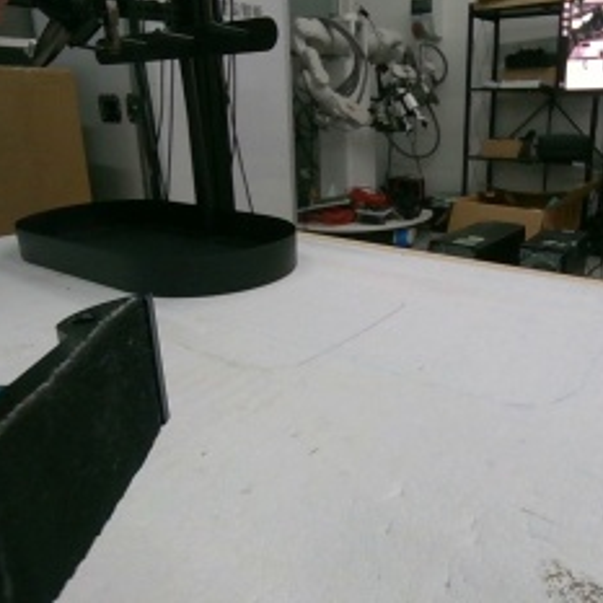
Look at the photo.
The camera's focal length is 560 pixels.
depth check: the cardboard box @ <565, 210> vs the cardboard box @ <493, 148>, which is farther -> the cardboard box @ <493, 148>
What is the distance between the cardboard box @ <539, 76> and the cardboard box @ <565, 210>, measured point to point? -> 0.871m
